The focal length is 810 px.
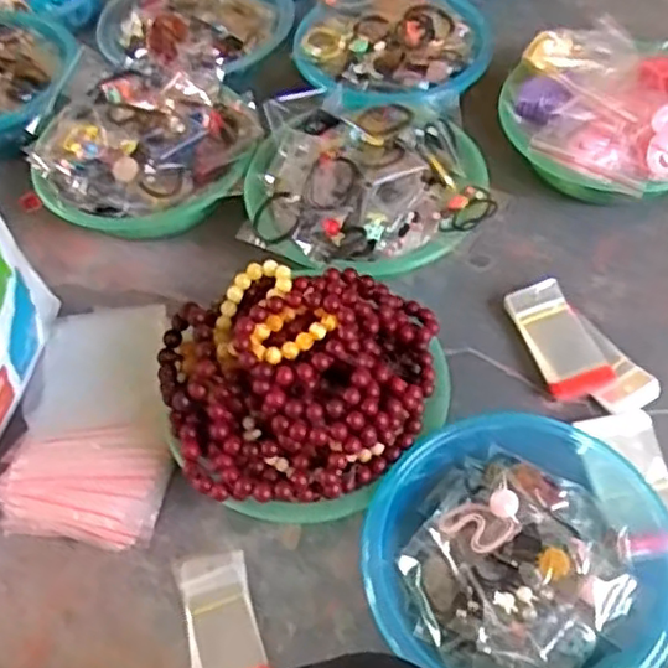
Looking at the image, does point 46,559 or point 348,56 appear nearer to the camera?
point 46,559

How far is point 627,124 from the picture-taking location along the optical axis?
80.3 centimetres

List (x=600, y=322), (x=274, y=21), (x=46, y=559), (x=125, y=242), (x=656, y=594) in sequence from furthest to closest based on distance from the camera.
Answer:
(x=274, y=21) → (x=125, y=242) → (x=600, y=322) → (x=46, y=559) → (x=656, y=594)

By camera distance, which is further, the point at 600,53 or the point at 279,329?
the point at 600,53

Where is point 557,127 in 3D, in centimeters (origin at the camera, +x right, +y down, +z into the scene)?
(23.1, -21.4, 83.8)

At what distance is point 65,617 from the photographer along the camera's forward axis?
0.658 m

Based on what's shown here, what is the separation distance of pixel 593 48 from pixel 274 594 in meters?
0.661

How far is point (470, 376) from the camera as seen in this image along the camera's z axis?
761 mm

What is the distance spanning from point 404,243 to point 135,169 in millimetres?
280

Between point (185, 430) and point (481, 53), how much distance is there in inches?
21.73

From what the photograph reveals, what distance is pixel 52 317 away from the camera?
0.804 metres

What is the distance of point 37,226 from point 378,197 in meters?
0.373

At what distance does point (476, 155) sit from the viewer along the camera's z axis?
2.675 feet

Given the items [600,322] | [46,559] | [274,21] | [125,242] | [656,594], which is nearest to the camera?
[656,594]

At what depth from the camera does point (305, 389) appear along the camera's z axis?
24.25 inches

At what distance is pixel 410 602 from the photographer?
624 mm

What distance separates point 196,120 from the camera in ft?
2.762

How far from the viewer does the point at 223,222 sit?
2.884 feet

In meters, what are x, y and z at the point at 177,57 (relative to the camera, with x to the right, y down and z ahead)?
(-0.175, -0.309, 0.902)

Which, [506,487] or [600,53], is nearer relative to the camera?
[506,487]

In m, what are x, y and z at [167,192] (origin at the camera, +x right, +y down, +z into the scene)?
(-0.170, -0.144, 0.824)

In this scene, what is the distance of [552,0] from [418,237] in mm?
517

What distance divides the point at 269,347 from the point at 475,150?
0.341m
